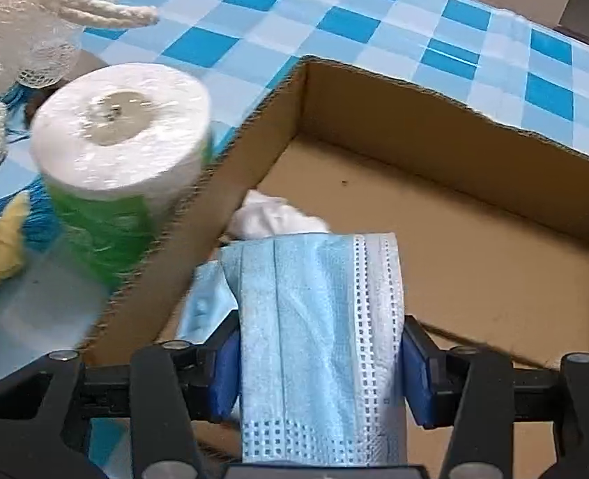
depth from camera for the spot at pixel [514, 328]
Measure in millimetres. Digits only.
291
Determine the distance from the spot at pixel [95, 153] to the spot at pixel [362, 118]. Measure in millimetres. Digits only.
183
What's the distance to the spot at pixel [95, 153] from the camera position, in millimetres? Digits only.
240
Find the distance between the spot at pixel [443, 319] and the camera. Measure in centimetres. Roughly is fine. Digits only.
29
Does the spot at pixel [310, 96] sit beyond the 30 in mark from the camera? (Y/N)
N
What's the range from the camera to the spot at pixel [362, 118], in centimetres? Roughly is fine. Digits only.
34
